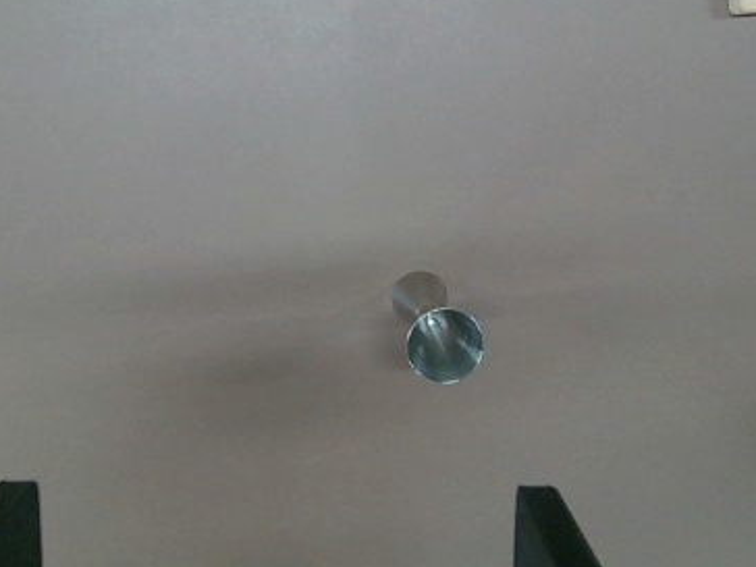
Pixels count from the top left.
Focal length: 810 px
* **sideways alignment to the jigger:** Right 7.7 centimeters.
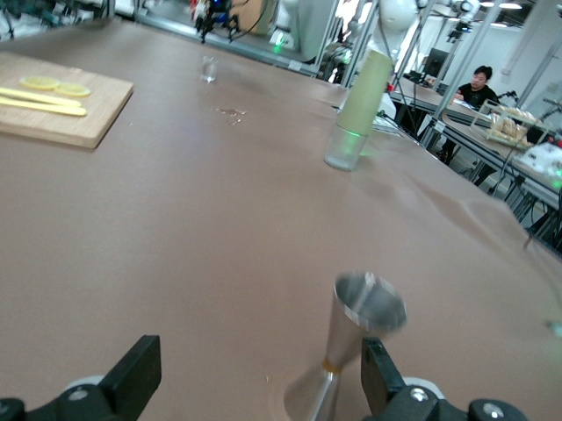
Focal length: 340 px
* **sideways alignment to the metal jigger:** Right 6.3 centimeters.
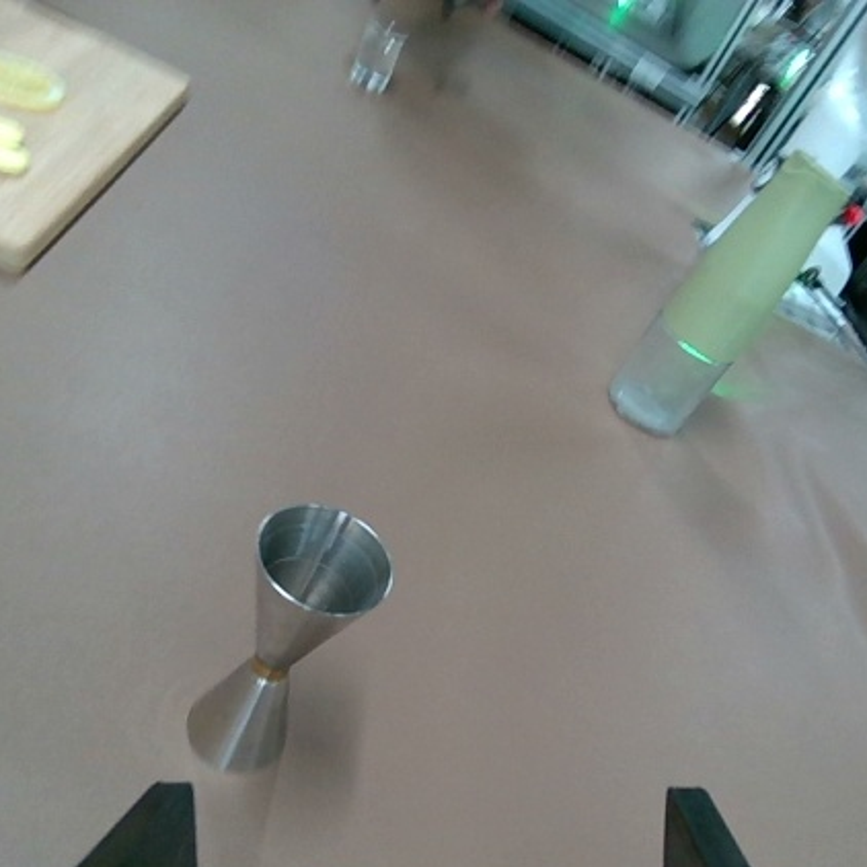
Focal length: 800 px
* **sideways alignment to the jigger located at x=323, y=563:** Left 4.8 centimeters.
